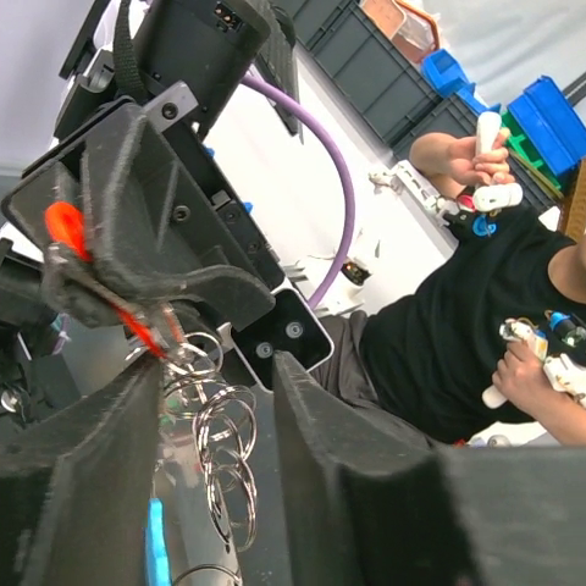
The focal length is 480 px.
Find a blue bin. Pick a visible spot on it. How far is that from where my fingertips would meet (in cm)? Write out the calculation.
Where the fingertips would meet: at (218, 359), depth ≈ 14.9 cm
Blue bin: at (543, 112), depth ≈ 177.3 cm
Forward = object depth − fingertip depth = 177.3 − 14.9 = 162.4 cm
Right of the fingertips ≈ 115.0 cm
Down from the fingertips ≈ -71.6 cm
Total distance = √(forward² + right² + down²) = √(162.4² + 115.0² + (-71.6)²) = 211.5 cm
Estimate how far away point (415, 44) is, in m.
2.035
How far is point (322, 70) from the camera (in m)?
2.248
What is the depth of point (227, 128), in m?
2.632
